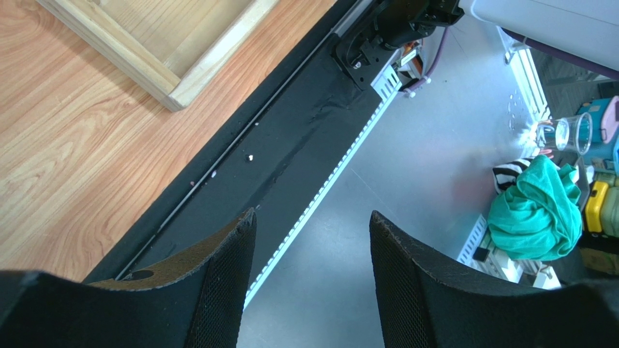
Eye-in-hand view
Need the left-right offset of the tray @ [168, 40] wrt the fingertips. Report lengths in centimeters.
13.6cm left.

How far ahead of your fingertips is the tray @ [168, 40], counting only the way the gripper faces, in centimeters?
About 20.0cm.

